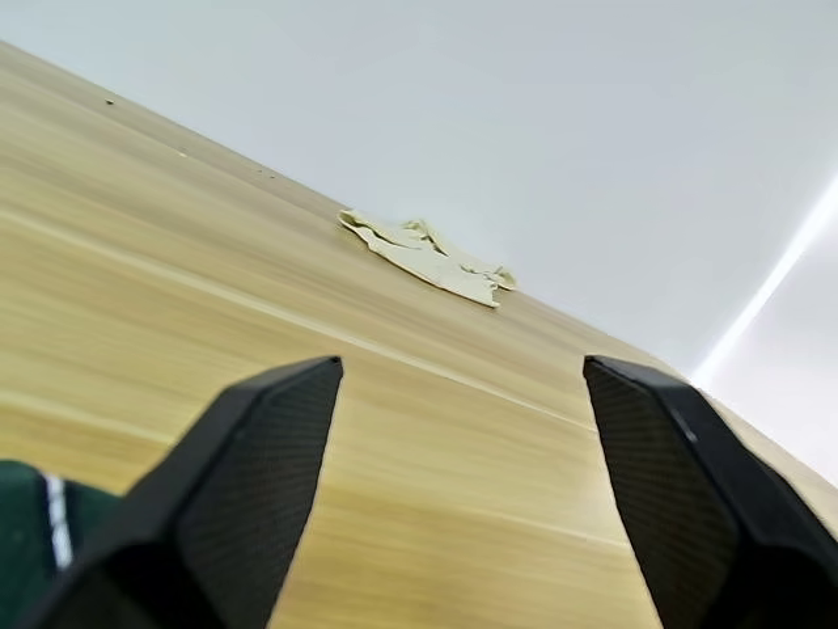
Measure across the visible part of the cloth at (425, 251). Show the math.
Real span ≈ 23.7 cm
Opposite edges: (350, 209), (494, 290)
Apparent span = √((494 - 350)² + (290 - 209)²) = 165 px
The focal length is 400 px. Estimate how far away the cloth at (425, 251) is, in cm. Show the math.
Depth = focal length × real span / apparent span = 400 × 23.7 / 165 = 57.5 cm
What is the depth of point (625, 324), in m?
0.733
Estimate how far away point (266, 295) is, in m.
0.258
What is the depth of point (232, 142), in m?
0.519
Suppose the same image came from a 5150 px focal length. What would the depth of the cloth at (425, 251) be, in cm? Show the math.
Depth = focal length × real span / apparent span = 5150 × 23.7 / 165 = 739.7 cm
